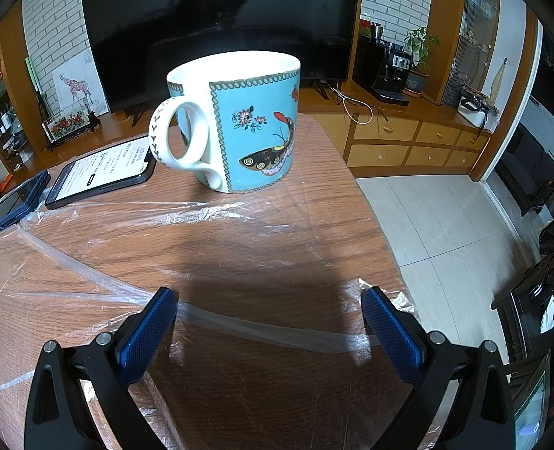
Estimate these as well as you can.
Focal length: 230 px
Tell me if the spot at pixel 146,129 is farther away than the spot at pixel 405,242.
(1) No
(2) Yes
1
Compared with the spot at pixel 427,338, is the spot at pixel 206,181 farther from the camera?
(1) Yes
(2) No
1
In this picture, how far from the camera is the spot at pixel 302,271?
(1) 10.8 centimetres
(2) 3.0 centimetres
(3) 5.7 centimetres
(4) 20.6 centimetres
1
